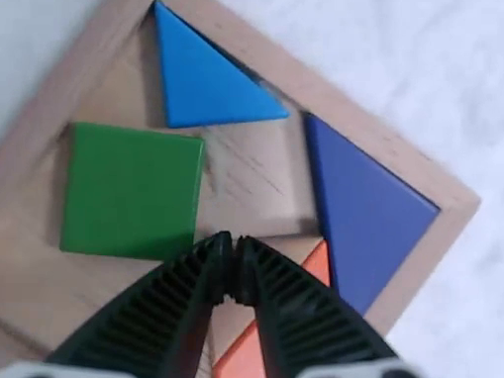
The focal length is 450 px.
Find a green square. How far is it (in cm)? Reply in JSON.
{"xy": [132, 192], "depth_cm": 12.8}
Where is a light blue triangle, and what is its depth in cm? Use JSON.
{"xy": [202, 77], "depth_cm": 12.7}
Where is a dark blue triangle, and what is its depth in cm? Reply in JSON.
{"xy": [362, 209], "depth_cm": 13.2}
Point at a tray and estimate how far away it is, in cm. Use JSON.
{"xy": [47, 102], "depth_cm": 13.0}
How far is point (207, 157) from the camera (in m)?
0.134
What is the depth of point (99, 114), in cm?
13.1
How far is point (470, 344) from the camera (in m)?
0.144
